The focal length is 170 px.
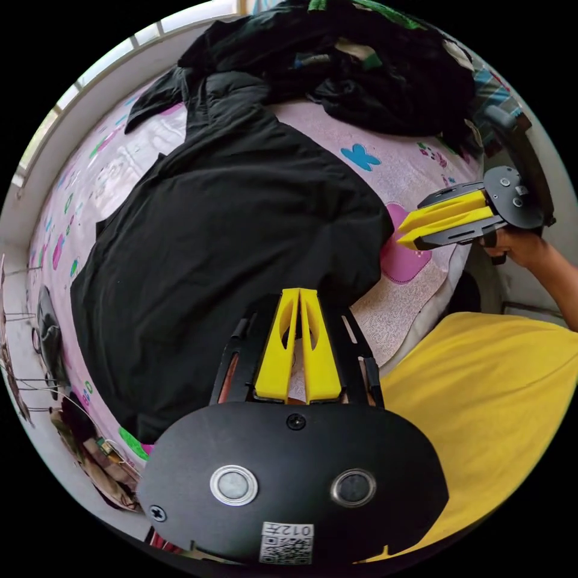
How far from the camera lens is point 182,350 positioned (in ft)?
0.681

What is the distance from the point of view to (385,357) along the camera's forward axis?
243 mm

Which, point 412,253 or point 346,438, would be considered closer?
point 346,438

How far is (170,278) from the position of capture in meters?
0.213

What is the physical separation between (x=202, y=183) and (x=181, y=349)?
0.883ft

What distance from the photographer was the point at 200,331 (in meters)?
0.211

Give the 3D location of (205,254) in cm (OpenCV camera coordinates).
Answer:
(-12.3, -5.4, 21.6)

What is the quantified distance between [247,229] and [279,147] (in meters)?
0.172

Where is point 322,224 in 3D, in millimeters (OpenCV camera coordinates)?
(44, -102, 234)

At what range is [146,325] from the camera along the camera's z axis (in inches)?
8.03

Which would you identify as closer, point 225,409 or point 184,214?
point 225,409

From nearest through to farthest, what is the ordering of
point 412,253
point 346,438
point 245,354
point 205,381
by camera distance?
point 346,438 → point 245,354 → point 205,381 → point 412,253

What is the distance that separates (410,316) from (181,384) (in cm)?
40.1

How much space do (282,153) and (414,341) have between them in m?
0.411

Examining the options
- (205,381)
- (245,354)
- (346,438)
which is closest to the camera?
(346,438)

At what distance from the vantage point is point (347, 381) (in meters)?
0.065

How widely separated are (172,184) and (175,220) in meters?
0.084

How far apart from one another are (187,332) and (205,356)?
4.2 centimetres

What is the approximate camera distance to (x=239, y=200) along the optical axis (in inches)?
8.74

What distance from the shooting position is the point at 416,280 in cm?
26.0

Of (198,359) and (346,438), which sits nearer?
(346,438)

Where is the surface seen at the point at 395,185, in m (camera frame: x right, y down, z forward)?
(0.219, -0.230, 0.274)

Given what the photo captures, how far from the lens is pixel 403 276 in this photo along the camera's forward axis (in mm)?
261
